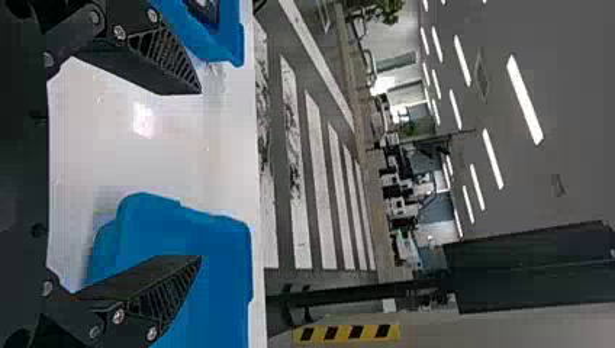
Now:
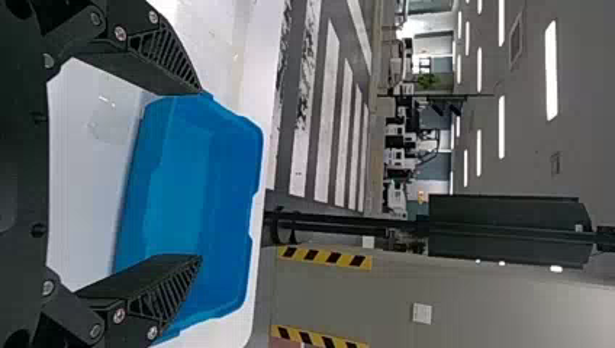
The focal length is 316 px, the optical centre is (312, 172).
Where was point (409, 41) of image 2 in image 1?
[384, 95]
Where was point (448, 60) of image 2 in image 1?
[424, 105]
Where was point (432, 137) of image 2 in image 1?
[427, 179]
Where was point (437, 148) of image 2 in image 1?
[435, 190]
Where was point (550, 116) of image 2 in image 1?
[537, 140]
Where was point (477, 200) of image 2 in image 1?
[497, 243]
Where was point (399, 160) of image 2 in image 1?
[401, 208]
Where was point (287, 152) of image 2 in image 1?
[287, 225]
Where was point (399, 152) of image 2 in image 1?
[399, 201]
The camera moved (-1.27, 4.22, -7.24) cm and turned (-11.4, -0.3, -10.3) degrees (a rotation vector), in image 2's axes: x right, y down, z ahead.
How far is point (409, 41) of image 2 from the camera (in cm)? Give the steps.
Match in image 1: (384, 95)
Lens distortion: small
Corrected for the turn = (384, 95) rotated by (11.4, 0.3, 10.3) degrees = (410, 40)
Disparity in x = 410 - 409 = 1 px, too small to triangulate
Estimated depth ≈ 780.5 cm
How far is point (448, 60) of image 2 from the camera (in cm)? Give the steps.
Match in image 1: (424, 105)
Lens distortion: small
Corrected for the turn = (424, 105) rotated by (11.4, 0.3, 10.3) degrees = (449, 59)
Disparity in x = 449 - 448 = 1 px, too small to triangulate
Estimated depth ≈ 746.6 cm
